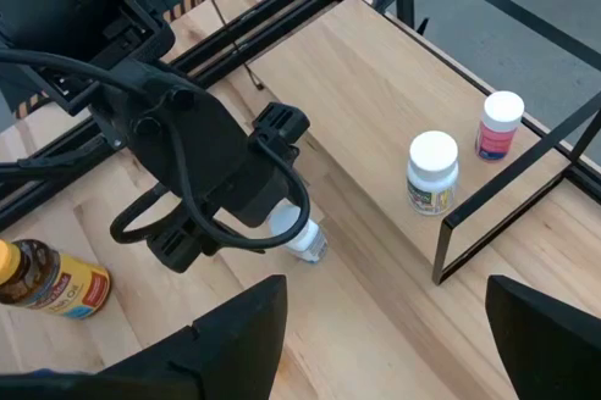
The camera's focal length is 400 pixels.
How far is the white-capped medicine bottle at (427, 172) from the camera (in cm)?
37.6
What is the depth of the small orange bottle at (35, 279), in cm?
42.5
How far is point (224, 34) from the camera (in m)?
0.644
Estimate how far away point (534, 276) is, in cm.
44.3
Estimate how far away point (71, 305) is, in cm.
46.1
